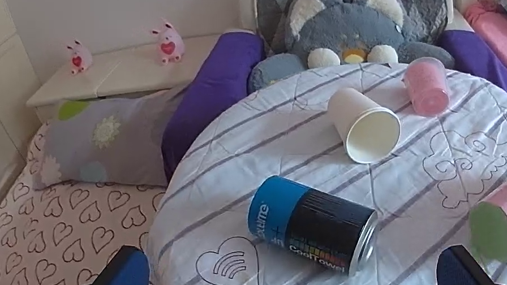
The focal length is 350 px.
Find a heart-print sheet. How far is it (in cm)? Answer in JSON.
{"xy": [44, 244], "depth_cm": 91.3}
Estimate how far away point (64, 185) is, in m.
1.109
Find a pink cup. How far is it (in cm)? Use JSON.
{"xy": [425, 76], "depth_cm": 47.1}
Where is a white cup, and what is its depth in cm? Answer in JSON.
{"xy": [369, 129], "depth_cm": 41.7}
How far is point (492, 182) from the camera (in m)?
0.375
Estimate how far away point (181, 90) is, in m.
1.142
